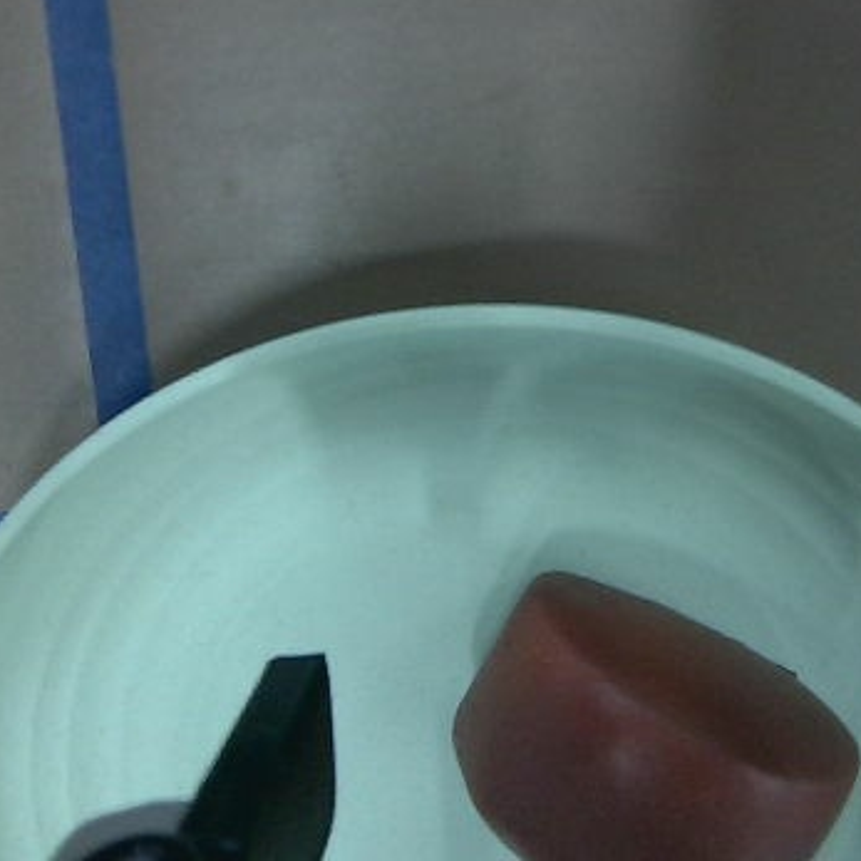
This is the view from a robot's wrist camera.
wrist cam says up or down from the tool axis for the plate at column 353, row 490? up
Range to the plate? approximately 19.5 cm
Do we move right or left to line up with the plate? left
